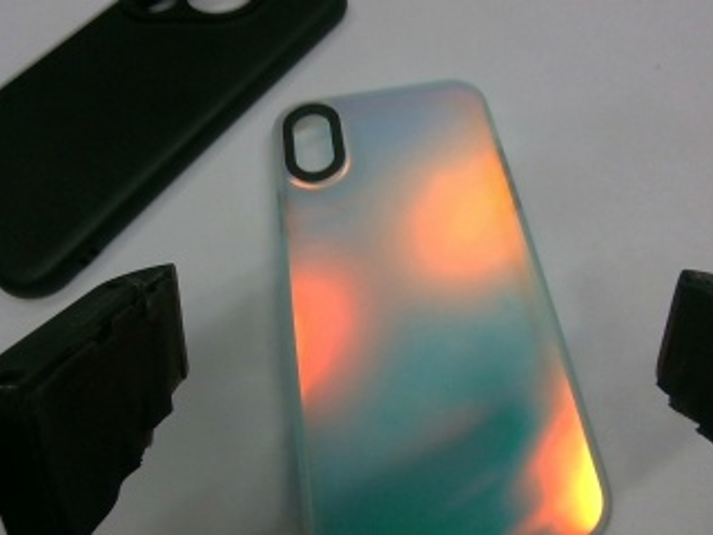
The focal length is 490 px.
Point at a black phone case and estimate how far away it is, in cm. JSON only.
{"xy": [41, 172], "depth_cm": 15.8}
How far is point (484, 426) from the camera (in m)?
0.126
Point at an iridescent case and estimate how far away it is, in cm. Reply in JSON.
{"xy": [446, 444], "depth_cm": 12.5}
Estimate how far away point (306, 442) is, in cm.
12.6
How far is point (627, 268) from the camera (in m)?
0.148
